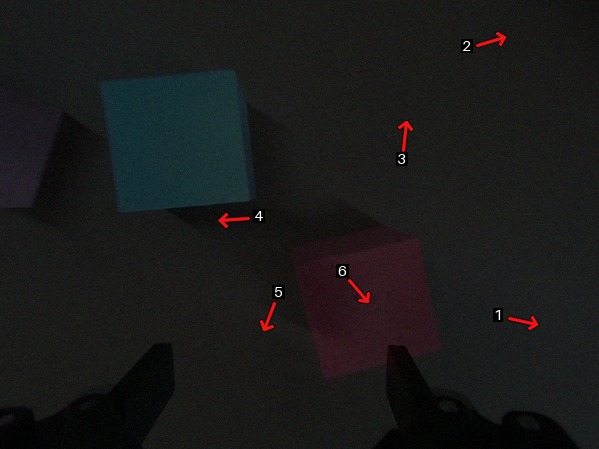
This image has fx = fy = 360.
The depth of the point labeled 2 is 22.6 centimeters.
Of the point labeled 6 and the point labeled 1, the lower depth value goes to the point labeled 6.
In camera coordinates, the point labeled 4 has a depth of 22.9 centimeters.
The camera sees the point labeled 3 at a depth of 22.8 centimeters.
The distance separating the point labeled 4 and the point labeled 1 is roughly 22.4 centimeters.
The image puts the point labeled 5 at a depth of 23.8 centimeters.
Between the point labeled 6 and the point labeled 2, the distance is 18.9 centimeters.
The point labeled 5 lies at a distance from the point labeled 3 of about 16.2 centimeters.
